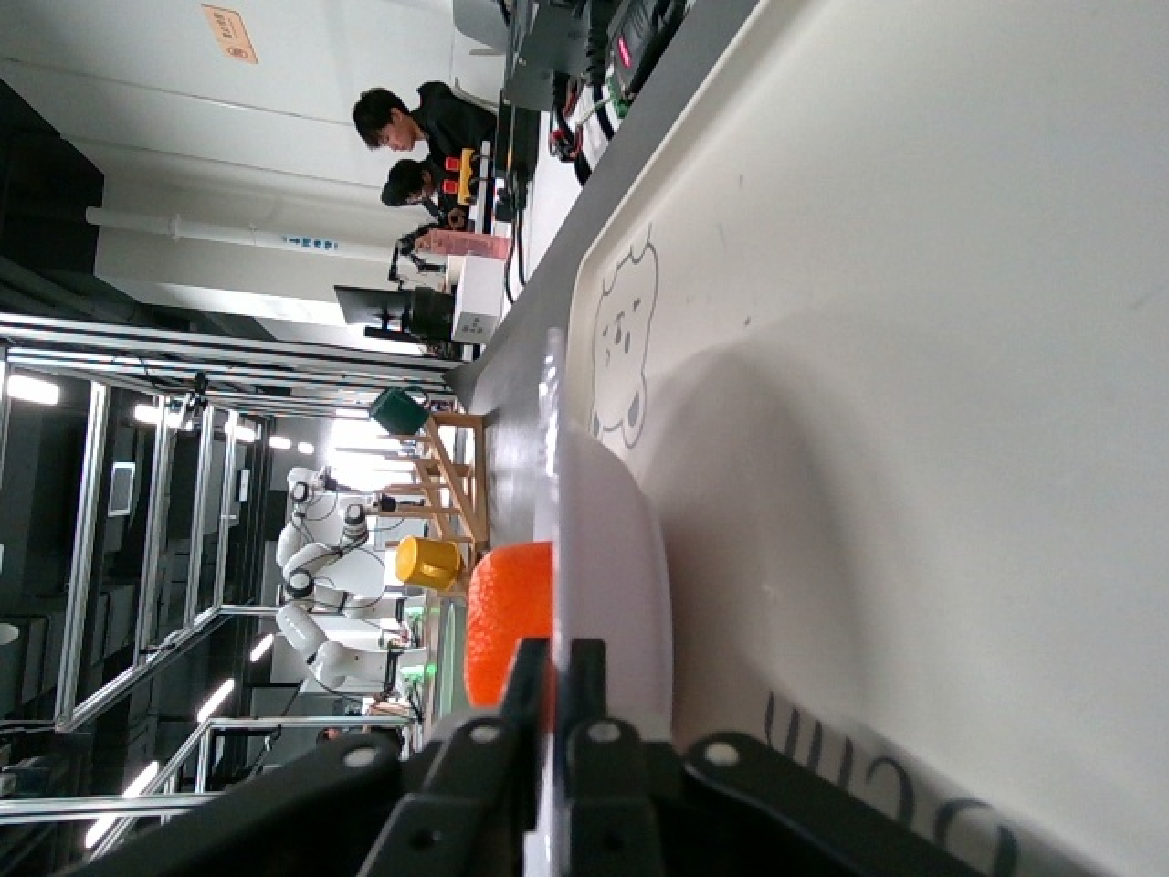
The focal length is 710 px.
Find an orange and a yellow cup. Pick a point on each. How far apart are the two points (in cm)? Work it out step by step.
Orange: at (508, 594), depth ≈ 21.5 cm
Yellow cup: at (428, 561), depth ≈ 96.6 cm
Offset across the image ≈ 22.9 cm
Depth offset = 96.6 − 21.5 = 75.1 cm
Total distance = √(offset across the image² + depth offset²) = √(22.9² + 75.1²) = 78.5 cm
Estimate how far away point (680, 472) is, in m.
0.24
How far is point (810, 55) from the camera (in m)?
0.18
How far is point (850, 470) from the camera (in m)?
0.15
